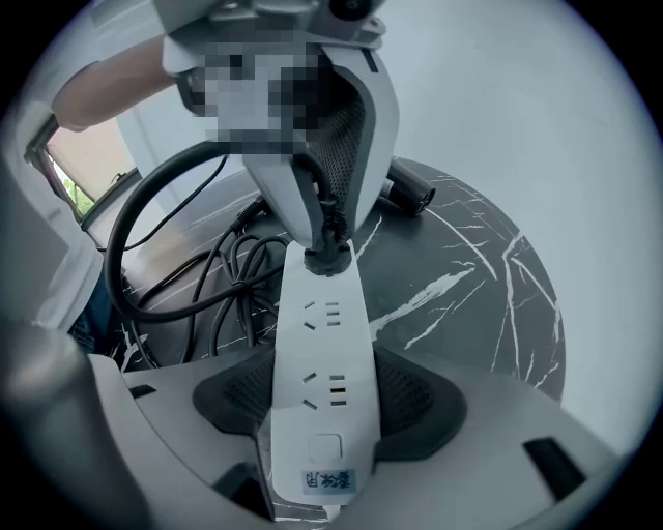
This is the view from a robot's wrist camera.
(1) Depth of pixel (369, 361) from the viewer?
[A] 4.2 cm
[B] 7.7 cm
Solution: B
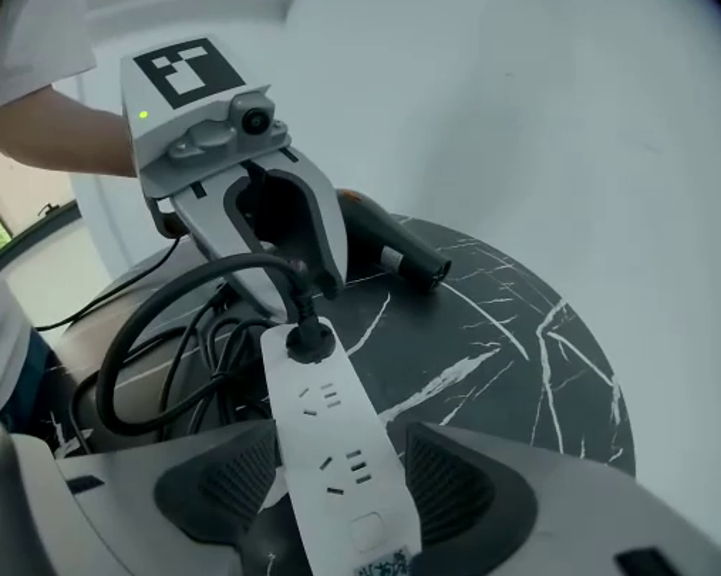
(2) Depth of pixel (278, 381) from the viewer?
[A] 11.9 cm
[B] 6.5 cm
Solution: A
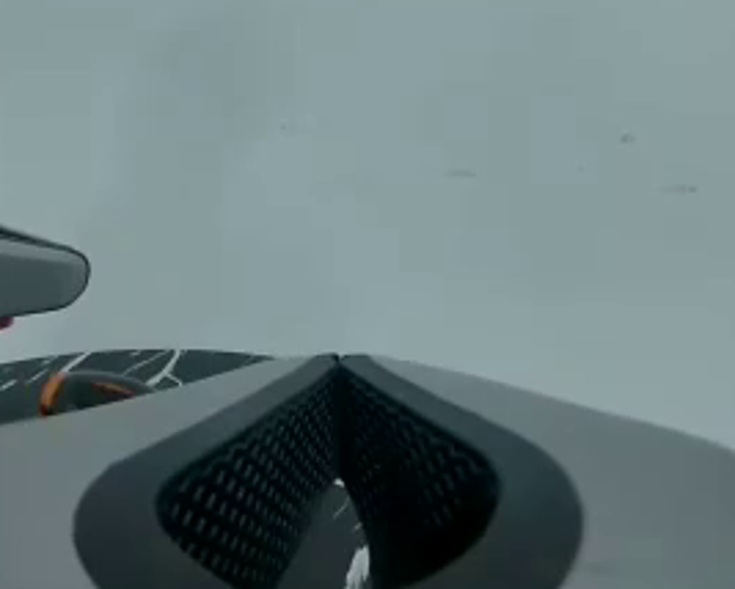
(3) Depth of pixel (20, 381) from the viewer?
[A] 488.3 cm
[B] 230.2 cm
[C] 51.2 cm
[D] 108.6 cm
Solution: C
